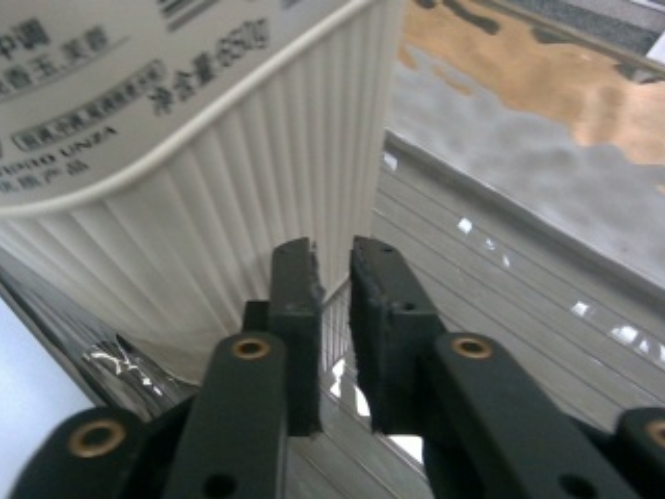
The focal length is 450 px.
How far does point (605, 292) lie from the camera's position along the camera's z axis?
0.585 ft

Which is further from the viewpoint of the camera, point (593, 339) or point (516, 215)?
point (516, 215)

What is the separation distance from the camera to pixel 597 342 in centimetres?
17.0

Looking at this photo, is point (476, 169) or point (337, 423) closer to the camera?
point (337, 423)

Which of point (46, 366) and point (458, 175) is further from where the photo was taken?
point (458, 175)

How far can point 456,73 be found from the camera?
0.169 meters

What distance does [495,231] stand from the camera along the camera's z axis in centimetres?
19.0

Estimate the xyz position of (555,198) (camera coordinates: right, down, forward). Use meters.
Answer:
(0.086, -0.020, 0.182)

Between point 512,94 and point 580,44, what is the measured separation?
0.028 metres

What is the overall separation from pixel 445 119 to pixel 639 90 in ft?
0.223

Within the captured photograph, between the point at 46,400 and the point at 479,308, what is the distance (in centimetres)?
16.4

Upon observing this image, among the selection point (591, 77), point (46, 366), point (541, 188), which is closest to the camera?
point (591, 77)

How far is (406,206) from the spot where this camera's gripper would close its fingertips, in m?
0.093

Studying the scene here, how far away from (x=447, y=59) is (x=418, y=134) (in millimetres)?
42

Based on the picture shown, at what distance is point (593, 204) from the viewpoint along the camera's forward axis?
172mm

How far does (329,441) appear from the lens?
0.152 metres

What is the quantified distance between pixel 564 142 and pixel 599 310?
2.51 inches

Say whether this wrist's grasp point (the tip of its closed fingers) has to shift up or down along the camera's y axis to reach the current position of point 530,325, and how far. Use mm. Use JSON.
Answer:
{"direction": "down", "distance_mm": 19}

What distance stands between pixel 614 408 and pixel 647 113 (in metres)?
0.095

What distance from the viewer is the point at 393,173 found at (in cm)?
20.4

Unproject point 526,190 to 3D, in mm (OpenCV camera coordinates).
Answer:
(77, -24, 187)

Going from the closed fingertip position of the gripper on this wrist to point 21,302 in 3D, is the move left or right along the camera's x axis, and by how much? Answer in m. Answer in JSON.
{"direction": "left", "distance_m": 0.126}

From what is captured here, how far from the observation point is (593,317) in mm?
174

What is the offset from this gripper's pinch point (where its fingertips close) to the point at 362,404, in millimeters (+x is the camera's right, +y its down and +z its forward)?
(12, 45, 45)

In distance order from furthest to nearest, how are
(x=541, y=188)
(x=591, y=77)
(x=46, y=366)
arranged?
(x=541, y=188), (x=46, y=366), (x=591, y=77)

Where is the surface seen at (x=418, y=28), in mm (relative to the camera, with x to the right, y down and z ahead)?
(31, -79, 165)

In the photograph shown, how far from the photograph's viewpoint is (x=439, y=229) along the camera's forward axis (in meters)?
0.191
